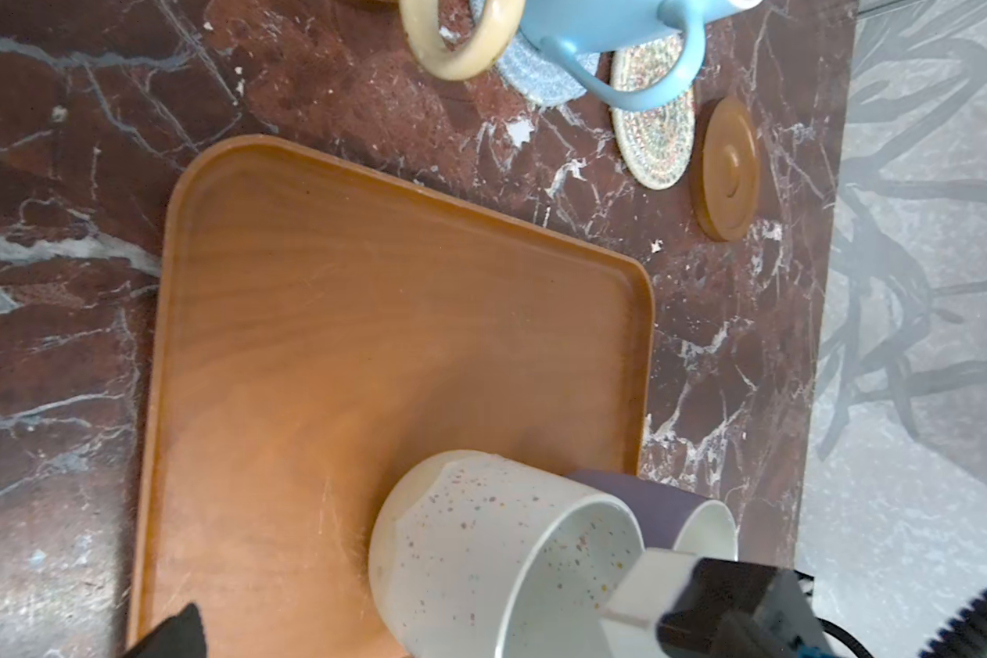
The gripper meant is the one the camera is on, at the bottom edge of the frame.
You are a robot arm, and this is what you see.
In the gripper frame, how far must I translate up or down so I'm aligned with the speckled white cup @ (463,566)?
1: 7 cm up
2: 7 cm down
2
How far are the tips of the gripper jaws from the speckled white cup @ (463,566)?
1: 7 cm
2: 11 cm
2
